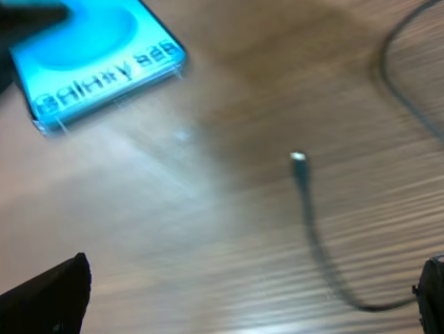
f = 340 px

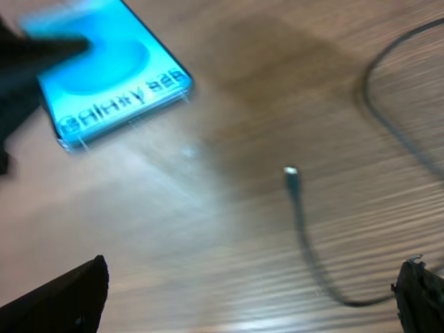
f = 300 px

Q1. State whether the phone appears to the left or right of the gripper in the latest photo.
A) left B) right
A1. A

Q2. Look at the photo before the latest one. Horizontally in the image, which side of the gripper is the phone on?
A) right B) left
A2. B

